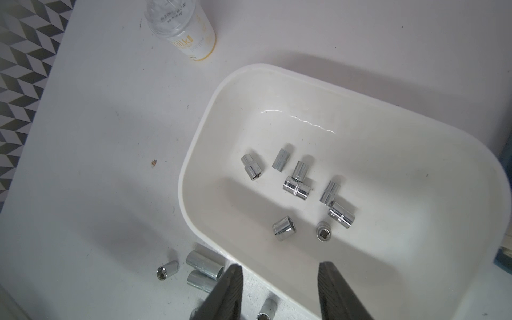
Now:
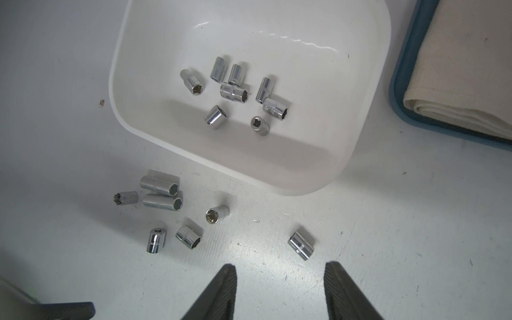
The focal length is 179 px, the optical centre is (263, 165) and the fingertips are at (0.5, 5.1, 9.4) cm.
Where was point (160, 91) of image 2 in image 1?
[218, 169]
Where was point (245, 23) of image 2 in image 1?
[315, 119]
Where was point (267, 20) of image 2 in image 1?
[342, 125]
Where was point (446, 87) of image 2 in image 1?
out of view
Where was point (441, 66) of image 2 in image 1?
out of view
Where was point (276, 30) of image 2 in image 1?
[347, 132]
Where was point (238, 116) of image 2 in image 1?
[298, 211]
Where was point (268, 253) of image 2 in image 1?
out of view
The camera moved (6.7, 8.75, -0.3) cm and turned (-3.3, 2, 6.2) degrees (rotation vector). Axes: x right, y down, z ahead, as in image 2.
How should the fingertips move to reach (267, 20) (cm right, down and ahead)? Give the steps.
Match in image 1: (342, 125)
Lens distortion: small, but non-square pixels can throw off triangulation
Depth by eye ≈ 19.4 cm
Right of the camera ≈ 0.4 cm
Down from the camera ≈ -14.6 cm
From the fingertips = (right, down, depth) - fingertips = (0.4, -14.6, 19.4) - (0.5, 5.1, 9.4) = (-0.1, -19.7, 10.0) cm
If I closed now, would that point be between the fingertips? no
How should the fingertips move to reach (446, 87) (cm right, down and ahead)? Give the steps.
Match in image 1: out of view, so can't triangulate
Depth by eye ≈ 15.5 cm
Right of the camera ≈ 15.8 cm
Down from the camera ≈ -6.3 cm
From the fingertips = (right, down, depth) - fingertips = (15.8, -6.3, 15.5) - (0.5, 5.1, 9.4) = (15.3, -11.4, 6.1) cm
If I closed now, would that point be between the fingertips? no
